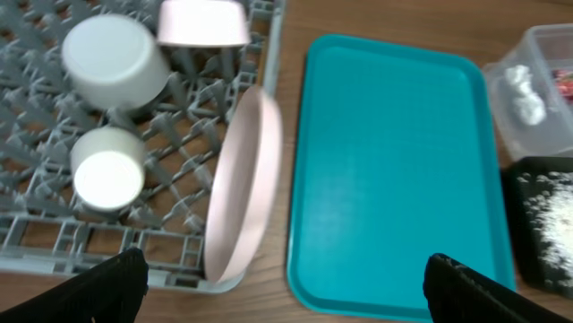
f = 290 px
(1) Relative to the hand, does the white cup @ (108, 151) fall on the left or right? Reply in plain English.
Solution: left
(2) tcp to the white cup @ (108, 151) along the approach axis, how far
Reply in plain English.
Solution: Something like 6.8 inches.
